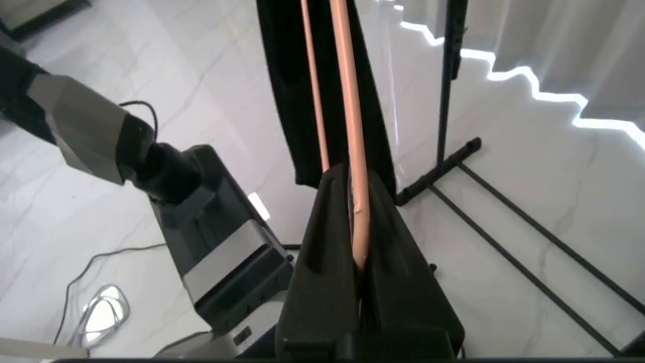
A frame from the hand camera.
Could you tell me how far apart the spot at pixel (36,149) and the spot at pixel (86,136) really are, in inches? My estimate is 85.7 inches.
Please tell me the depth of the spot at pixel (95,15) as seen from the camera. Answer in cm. The camera is 289.5 centimetres from the spot at pixel (95,15).
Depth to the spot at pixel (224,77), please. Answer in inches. Roughly 72.9 inches from the viewpoint.
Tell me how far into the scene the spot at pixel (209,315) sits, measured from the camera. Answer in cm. It's 45.1 centimetres away.
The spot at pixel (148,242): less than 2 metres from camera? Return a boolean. True
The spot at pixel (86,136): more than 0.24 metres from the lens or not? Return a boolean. True
